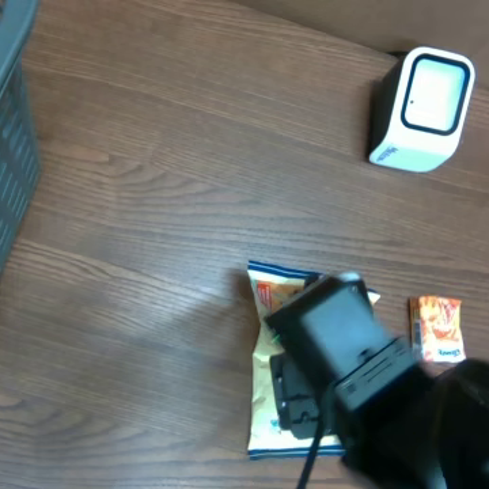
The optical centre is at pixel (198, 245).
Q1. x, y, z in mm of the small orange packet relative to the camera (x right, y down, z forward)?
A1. 277, 77, 511

